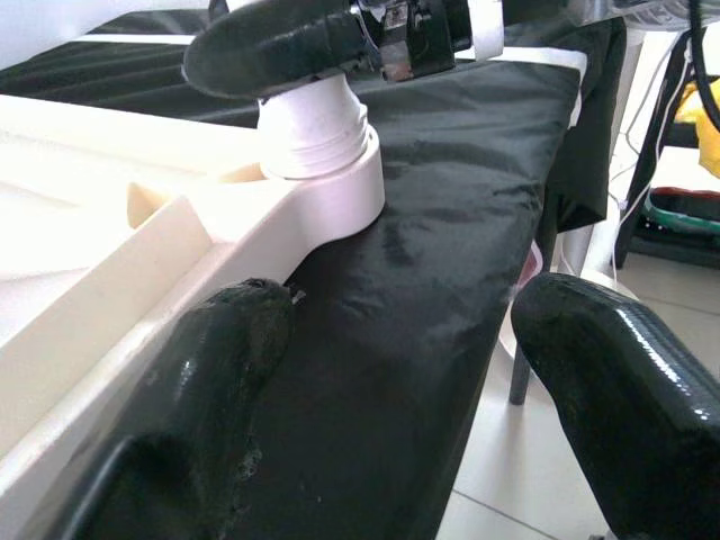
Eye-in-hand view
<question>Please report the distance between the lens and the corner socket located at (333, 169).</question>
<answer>19.4 centimetres</answer>
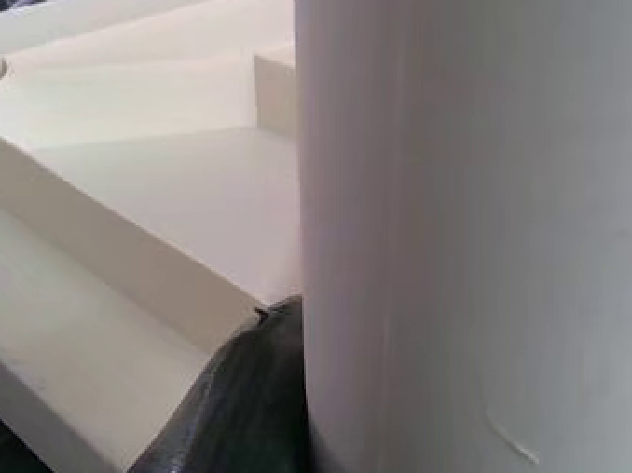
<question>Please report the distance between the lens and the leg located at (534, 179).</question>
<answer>5.0 centimetres</answer>
